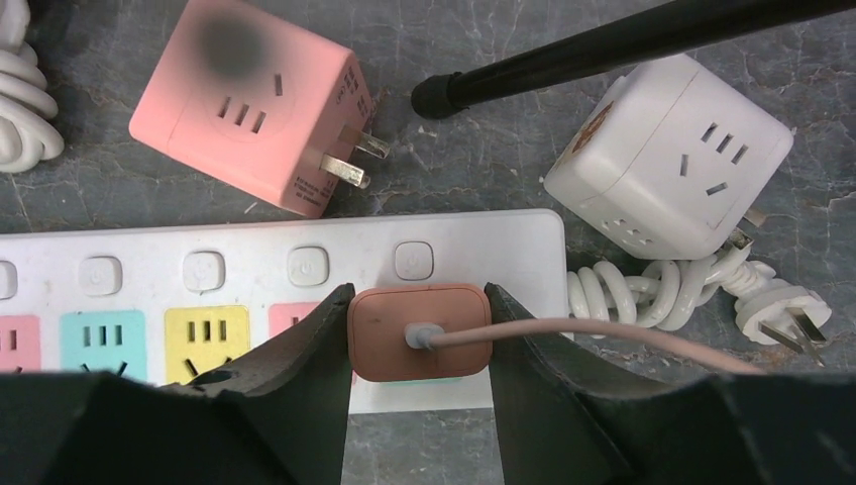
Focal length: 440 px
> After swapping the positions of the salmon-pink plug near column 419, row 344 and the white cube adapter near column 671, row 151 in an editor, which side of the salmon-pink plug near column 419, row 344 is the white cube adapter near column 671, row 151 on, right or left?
Left.
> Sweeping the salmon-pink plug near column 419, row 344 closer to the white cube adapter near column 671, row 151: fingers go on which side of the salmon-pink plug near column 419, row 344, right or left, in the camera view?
Left.
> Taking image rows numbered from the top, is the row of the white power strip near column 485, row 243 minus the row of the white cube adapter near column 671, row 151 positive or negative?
Positive.
